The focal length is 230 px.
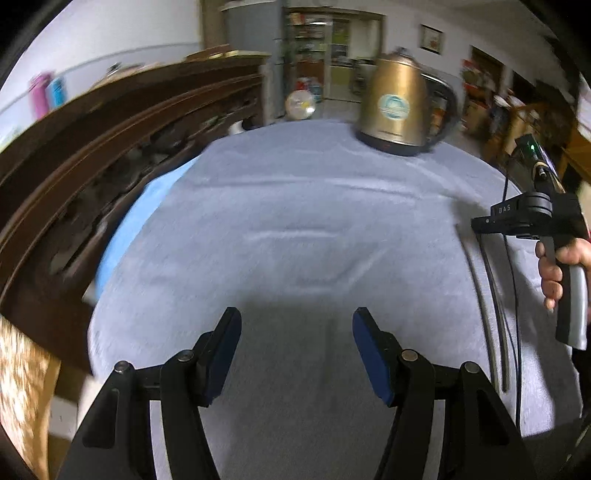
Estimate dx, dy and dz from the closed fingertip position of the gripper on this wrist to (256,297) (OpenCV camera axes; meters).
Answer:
(-0.032, 0.002, 0.055)

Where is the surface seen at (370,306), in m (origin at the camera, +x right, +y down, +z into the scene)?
(0.063, 0.044, 0.178)

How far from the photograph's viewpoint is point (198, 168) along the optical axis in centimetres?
34.2

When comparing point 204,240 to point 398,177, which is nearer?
point 204,240

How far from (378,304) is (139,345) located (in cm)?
20.9

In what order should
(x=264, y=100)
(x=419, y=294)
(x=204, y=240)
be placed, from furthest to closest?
(x=264, y=100)
(x=204, y=240)
(x=419, y=294)

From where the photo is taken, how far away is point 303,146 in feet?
1.280

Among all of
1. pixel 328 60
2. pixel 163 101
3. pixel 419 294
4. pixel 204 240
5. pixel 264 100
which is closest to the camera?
pixel 419 294

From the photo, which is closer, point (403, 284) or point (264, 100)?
point (403, 284)

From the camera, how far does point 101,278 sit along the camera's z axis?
0.188 metres

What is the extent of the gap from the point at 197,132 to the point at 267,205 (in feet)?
0.995

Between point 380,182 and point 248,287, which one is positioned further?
point 380,182

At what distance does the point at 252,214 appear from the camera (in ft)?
0.843

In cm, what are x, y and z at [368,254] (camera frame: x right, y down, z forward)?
(7.2, 0.2, 21.6)

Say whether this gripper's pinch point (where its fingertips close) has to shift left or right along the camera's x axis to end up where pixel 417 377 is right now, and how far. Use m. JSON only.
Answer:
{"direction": "right", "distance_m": 0.041}

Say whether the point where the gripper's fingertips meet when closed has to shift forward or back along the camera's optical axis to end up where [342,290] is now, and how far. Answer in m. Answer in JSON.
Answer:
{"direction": "forward", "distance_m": 0.059}

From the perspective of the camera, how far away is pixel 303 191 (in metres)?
0.287

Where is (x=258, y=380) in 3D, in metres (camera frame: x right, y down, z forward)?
(-0.026, 0.089, 0.140)

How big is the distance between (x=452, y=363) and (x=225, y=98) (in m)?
0.681

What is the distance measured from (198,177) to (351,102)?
4372 mm

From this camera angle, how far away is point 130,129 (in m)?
0.226

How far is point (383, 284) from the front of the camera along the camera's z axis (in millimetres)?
192

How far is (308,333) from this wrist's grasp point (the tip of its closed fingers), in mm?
44

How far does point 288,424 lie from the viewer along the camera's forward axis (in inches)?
4.67

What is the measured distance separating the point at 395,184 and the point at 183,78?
42.6 centimetres

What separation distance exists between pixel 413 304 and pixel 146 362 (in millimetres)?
233

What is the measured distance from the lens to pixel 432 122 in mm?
366
